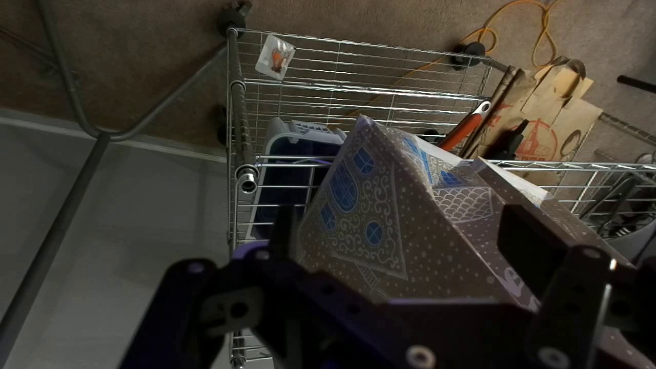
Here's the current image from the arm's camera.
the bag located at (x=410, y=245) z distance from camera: 33.1 cm.
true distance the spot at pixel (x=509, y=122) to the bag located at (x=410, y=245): 68.8 cm.
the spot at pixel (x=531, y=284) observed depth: 13.5 cm.
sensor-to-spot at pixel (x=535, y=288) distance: 13.3 cm.
